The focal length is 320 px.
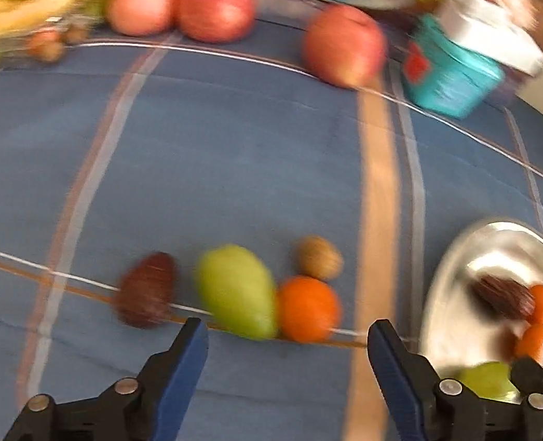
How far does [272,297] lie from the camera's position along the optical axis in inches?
6.27

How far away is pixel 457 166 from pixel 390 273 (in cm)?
13.9

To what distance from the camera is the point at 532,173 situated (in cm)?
30.1

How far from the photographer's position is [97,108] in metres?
0.218

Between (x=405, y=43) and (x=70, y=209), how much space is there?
0.370 metres

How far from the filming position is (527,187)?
0.933 feet

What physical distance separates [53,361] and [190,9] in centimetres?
29.8

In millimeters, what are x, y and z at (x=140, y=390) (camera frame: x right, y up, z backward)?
(-34, -43, -68)

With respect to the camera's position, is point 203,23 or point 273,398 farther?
point 203,23

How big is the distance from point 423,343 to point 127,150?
0.230 m

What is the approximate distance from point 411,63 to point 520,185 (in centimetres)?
18.5

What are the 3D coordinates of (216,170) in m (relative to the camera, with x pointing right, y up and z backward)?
(-0.037, 0.034, -0.211)

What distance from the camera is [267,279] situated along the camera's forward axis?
161 millimetres

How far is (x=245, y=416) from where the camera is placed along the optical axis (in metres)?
0.153

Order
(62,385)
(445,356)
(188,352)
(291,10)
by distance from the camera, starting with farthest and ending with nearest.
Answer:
(291,10), (445,356), (62,385), (188,352)

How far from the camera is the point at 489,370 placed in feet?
0.509

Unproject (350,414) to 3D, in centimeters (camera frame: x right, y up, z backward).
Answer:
(4.7, -11.6, -16.2)

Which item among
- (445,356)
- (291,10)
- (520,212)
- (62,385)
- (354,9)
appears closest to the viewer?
(62,385)

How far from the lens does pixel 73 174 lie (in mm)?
194

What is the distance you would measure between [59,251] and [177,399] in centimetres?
14.8

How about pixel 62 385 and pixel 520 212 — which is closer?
pixel 62 385

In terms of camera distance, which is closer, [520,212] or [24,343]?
[24,343]

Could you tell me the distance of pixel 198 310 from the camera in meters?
0.174
